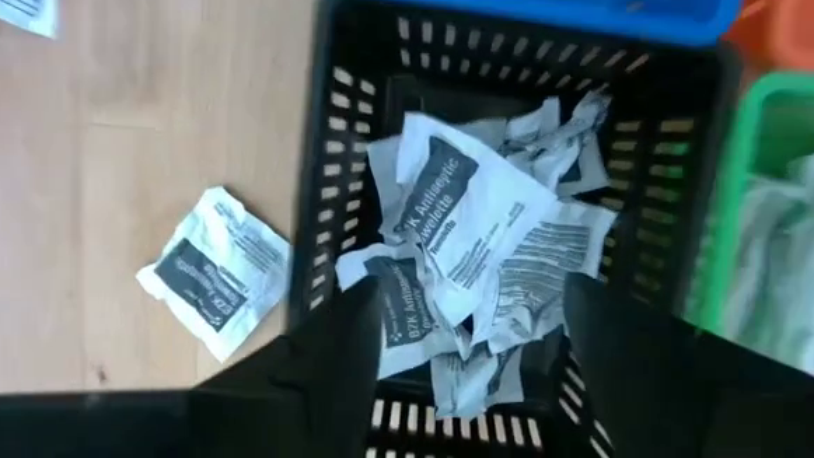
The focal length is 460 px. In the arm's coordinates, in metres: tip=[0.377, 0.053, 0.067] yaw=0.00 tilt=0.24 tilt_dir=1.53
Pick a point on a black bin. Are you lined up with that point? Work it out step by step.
Black bin: at (317, 164)
Going straight down, the gripper lands at: (459, 257)
Gap right in the picture ≈ -0.039 m
Gap up in the picture ≈ 0.030 m
Picture right, in the arm's axes = (cos(yaw), sin(yaw)) = (cos(0.00), sin(0.00)) = (1.000, 0.000)
Picture up, in the arm's axes = (-sin(yaw), cos(yaw)) = (0.000, 1.000)
Move = gap right × picture right + gap up × picture up = -0.039 × (1.000, 0.000) + 0.030 × (0.000, 1.000) = (-0.039, 0.030) m
Goal = tip + move = (0.377, 0.053) + (-0.039, 0.030) = (0.338, 0.083) m
Distance to move = √((-0.039)² + 0.030²) = 0.049 m
Lined up (within 0.02 m)? 0.049 ≥ 0.02, so no
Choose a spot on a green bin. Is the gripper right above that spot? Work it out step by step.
Green bin: at (803, 262)
Going straight down, the gripper lands at: (459, 257)
Gap right in the picture ≈ 0.107 m
Gap up in the picture ≈ 0.000 m
Picture right, in the arm's axes = (cos(yaw), sin(yaw)) = (cos(0.00), sin(0.00)) = (1.000, 0.000)
Picture up, in the arm's axes = (-sin(yaw), cos(yaw)) = (0.000, 1.000)
Move = gap right × picture right + gap up × picture up = 0.107 × (1.000, 0.000) + 0.000 × (0.000, 1.000) = (0.107, 0.000) m
Goal = tip + move = (0.377, 0.053) + (0.107, 0.000) = (0.484, 0.053) m
Distance to move = √(0.107² + 0.000²) = 0.107 m
Lined up (within 0.02 m)? 0.107 ≥ 0.02, so no
